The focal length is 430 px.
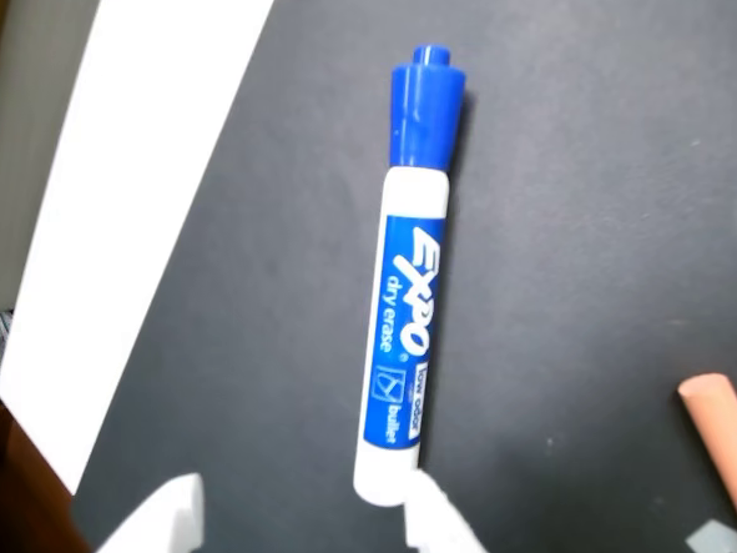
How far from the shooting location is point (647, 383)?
103 mm

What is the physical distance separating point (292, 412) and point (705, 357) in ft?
0.400

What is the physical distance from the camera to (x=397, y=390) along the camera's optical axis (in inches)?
4.51

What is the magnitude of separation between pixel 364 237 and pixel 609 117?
0.069 m

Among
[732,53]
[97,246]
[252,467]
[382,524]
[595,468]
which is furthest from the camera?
[97,246]

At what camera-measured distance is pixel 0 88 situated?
0.823 ft

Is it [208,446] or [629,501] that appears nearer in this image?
[629,501]

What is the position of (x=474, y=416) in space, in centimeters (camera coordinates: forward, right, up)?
(12.3, 3.1, -4.0)

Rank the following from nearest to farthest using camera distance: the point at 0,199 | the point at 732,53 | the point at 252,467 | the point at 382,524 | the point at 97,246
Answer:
the point at 732,53 → the point at 382,524 → the point at 252,467 → the point at 97,246 → the point at 0,199

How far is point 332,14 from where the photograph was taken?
127mm

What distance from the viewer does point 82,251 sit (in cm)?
19.2

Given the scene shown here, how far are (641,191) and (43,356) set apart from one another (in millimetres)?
262

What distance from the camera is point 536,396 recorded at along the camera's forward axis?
4.53 inches

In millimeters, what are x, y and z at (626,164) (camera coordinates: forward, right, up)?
(99, 59, 26)

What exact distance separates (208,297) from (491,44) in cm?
12.4

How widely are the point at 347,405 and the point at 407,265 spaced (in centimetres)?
5.9

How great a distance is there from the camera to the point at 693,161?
9.4 centimetres

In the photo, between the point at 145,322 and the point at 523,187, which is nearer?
the point at 523,187

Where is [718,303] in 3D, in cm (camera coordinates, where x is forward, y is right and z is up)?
(9.5, 7.8, -0.6)

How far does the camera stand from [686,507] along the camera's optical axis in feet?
0.336

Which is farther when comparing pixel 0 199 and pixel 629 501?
pixel 0 199

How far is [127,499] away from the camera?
205 mm

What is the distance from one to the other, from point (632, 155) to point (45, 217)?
0.760 ft
